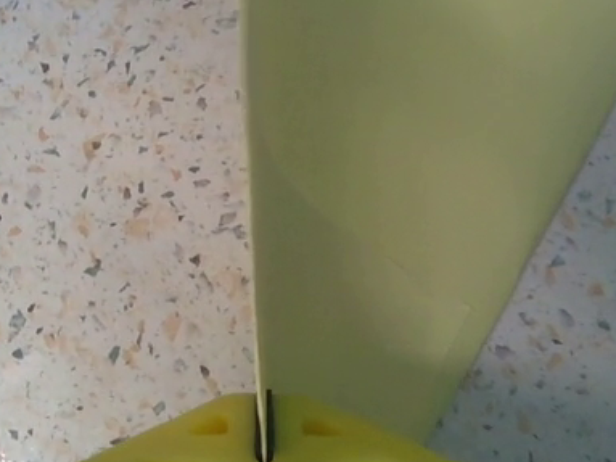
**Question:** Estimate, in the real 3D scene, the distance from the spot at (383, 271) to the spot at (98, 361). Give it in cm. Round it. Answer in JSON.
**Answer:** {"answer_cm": 6}

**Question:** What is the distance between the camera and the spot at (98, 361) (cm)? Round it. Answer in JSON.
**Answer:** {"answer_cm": 12}

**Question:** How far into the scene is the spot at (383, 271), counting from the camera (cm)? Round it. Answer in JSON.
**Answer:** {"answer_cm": 12}

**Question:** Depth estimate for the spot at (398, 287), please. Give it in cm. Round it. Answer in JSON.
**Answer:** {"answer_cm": 12}

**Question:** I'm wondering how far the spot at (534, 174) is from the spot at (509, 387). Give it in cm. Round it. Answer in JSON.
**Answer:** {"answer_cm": 4}

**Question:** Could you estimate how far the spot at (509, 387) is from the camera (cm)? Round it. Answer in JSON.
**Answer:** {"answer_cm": 11}

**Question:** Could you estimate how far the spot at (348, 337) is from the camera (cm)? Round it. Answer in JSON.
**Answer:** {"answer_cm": 12}

